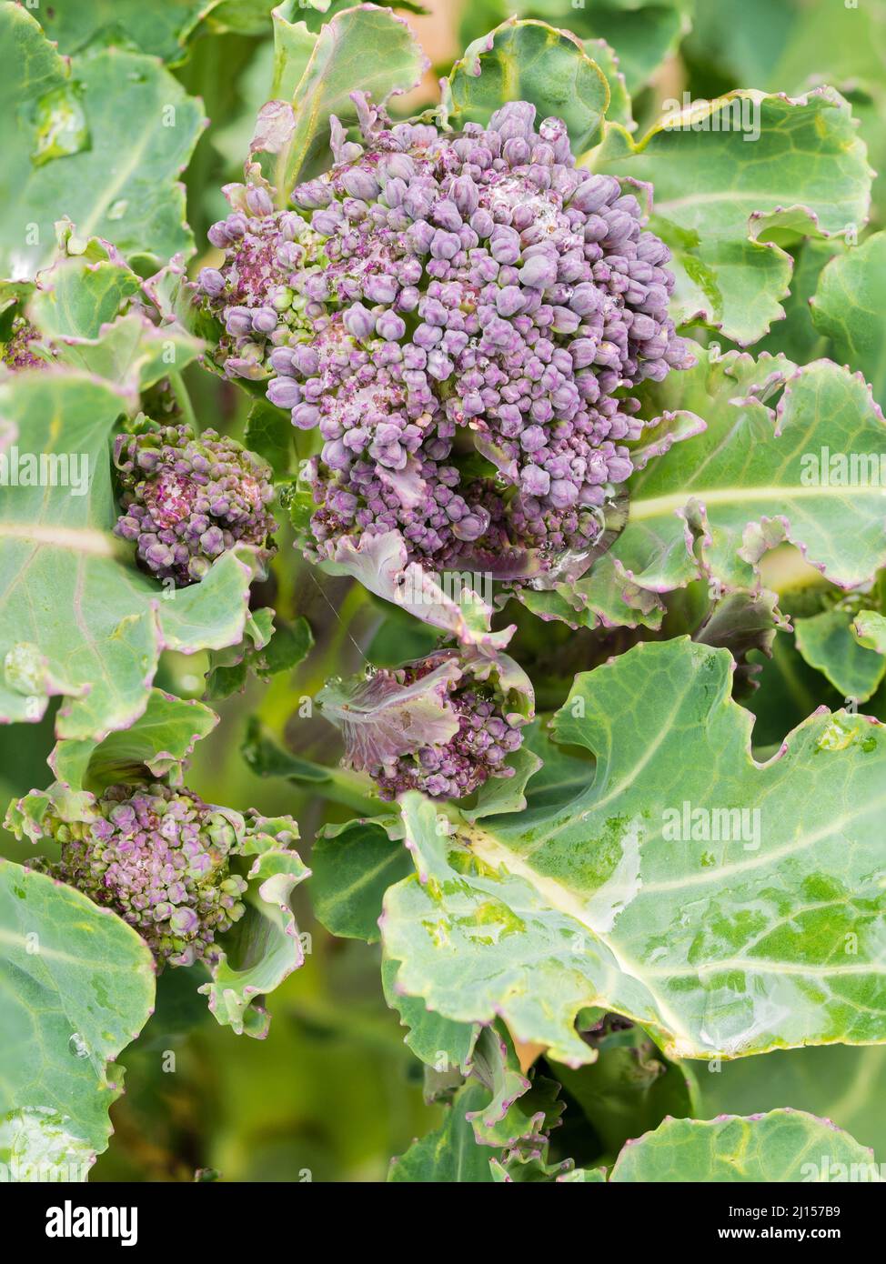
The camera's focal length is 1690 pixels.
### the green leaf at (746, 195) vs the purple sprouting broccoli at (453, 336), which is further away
The more distant is the green leaf.

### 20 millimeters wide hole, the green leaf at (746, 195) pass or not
nope

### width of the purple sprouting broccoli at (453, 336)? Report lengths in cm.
8.9 centimeters, roughly.

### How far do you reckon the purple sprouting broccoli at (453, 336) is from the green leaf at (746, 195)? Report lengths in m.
About 0.087 meters.

